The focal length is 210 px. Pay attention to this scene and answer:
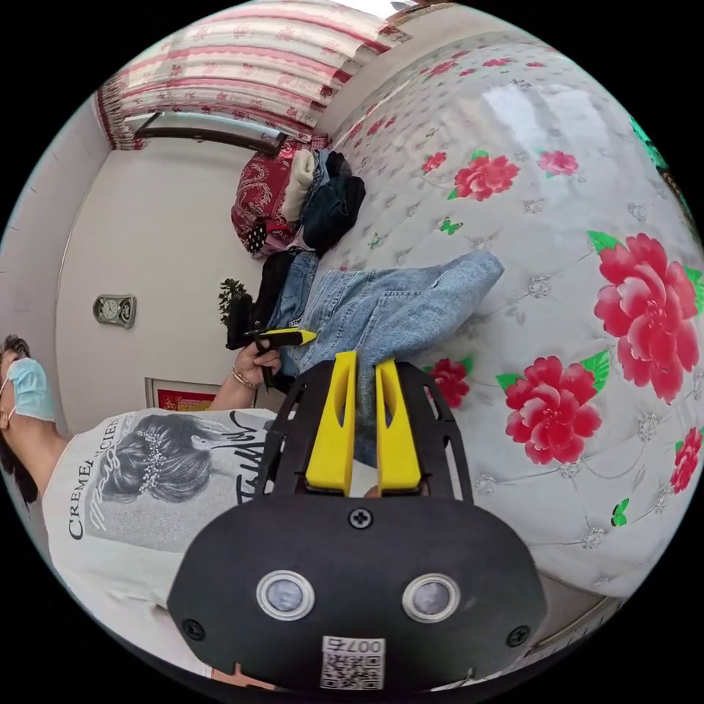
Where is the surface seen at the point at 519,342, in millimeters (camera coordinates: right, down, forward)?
(235, -24, 239)

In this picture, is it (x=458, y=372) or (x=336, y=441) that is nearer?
(x=336, y=441)

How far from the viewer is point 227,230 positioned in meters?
1.676

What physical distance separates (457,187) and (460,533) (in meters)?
0.573

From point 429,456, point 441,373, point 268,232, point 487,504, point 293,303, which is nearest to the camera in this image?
point 429,456

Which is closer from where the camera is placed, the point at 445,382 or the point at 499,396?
the point at 499,396

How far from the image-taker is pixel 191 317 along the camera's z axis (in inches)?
67.75

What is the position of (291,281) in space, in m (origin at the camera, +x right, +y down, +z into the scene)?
(-0.330, -0.406, 1.005)

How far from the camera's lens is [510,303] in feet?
0.829

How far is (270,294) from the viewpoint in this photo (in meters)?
1.032

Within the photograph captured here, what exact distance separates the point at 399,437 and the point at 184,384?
9.110 feet

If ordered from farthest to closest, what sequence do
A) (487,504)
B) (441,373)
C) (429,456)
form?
(441,373), (487,504), (429,456)

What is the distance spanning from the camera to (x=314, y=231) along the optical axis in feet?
2.609

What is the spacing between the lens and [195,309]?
1722 mm

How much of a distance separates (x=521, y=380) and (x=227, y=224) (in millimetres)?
2567

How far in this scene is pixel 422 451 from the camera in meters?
0.067

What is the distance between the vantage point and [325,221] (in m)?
0.724

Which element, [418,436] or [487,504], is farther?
[487,504]

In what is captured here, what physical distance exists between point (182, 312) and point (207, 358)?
1.862 feet

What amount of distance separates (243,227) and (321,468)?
2.336 metres

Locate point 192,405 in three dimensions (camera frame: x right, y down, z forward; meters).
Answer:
(-2.021, 0.571, 2.070)

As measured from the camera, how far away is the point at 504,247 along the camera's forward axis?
0.263 meters

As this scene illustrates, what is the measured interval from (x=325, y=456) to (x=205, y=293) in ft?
7.779
